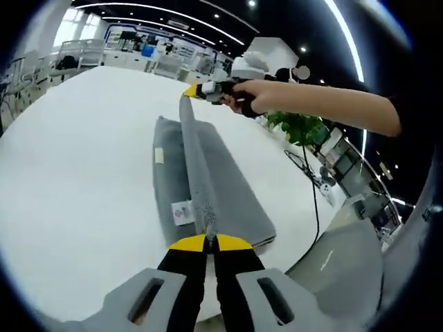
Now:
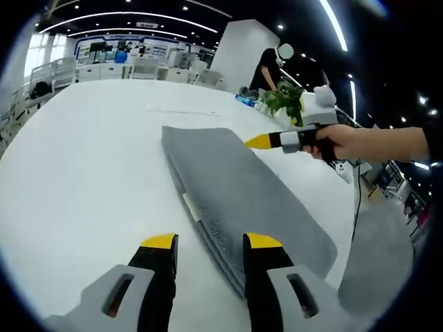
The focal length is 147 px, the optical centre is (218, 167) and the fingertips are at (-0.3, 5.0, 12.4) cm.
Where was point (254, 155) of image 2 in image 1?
[225, 149]
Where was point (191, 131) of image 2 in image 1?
[179, 122]
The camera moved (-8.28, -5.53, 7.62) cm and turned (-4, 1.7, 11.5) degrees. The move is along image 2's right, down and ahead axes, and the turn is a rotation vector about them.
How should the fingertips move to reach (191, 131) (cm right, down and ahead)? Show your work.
Match in image 1: (179, 122)
Lens distortion: too large to triangulate
Estimated depth ≈ 31.9 cm
Right of the camera ≈ -6.1 cm
Down from the camera ≈ -8.1 cm
Offset = (right, down, depth) − fingertips = (-6.1, -8.1, 31.9) − (-0.3, 5.0, 12.4) = (-5.8, -13.1, 19.5) cm
Between the fingers? no
